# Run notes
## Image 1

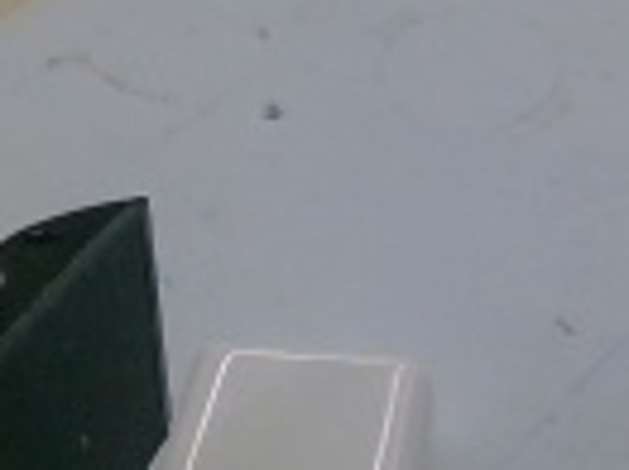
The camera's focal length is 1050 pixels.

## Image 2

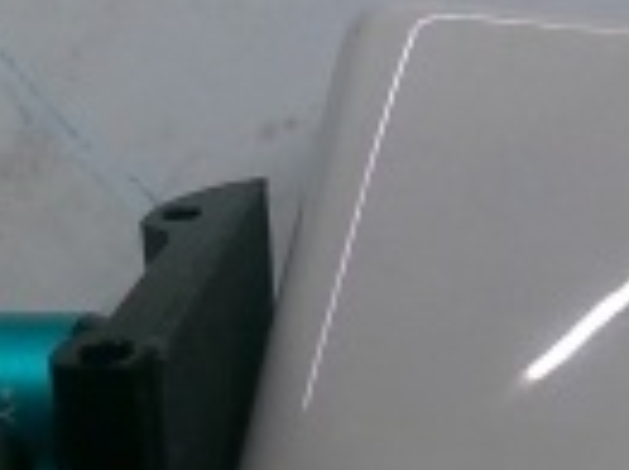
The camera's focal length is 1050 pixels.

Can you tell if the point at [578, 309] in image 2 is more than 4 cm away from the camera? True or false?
true
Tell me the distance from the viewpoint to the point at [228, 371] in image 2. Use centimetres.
8.4
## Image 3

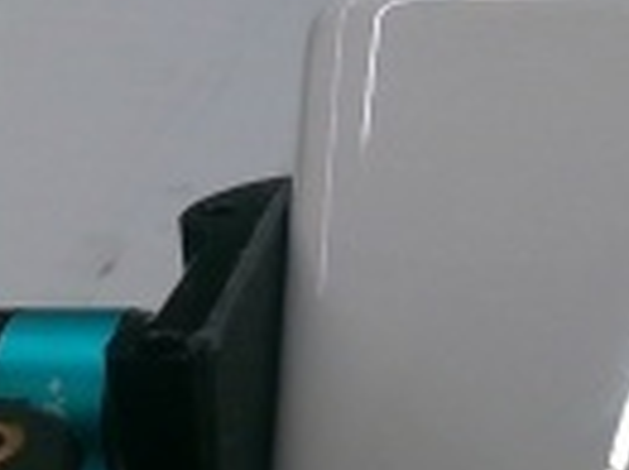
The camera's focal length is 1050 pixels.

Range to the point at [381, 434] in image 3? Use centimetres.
8.9
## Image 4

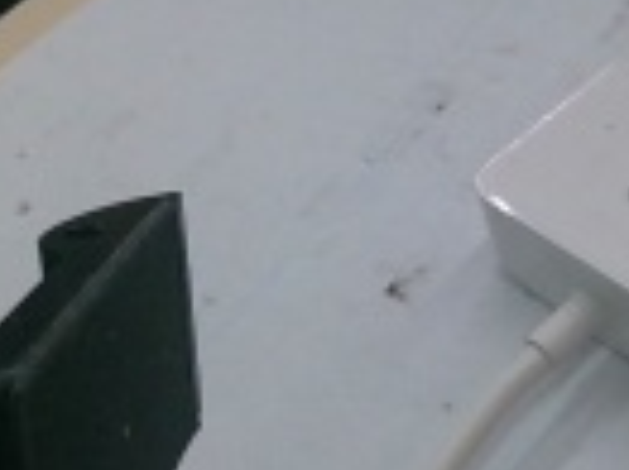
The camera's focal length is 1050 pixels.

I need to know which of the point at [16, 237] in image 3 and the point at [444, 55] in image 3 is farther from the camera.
point at [16, 237] in image 3
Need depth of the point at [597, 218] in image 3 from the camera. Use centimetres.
9.4
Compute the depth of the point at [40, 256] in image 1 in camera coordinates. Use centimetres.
9.7
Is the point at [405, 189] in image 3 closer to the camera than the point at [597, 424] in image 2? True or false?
false
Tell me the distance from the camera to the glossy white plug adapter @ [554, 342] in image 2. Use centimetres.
7.6
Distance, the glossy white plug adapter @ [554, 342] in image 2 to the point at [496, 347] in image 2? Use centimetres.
0.4
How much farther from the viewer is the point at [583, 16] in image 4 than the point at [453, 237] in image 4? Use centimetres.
4.8
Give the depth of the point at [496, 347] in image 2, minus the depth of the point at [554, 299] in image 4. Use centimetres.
-17.8
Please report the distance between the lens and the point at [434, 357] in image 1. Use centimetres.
23.0
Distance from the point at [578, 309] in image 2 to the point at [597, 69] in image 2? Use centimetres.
2.1
